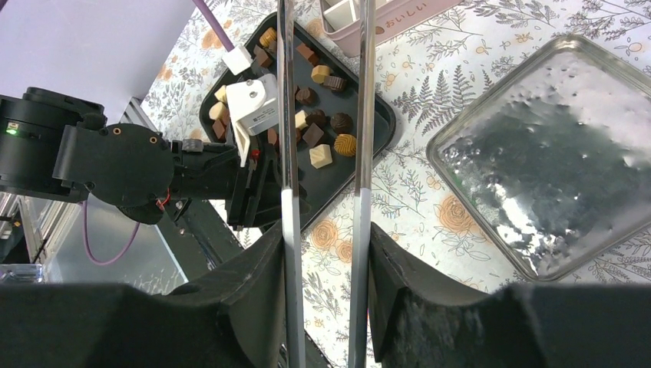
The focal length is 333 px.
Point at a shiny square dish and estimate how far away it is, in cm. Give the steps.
Position in the image: (537, 170)
Edges: (505, 77), (631, 234)
Size in the image = sqrt((631 - 505)^2 + (234 - 77)^2) = 201 px
True size ≈ 18.7 cm
Depth = focal length * true size / size in the image = 333 * 18.7 / 201 = 31.0 cm
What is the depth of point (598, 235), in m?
0.287
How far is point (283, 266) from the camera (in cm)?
11.6
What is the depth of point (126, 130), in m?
0.222
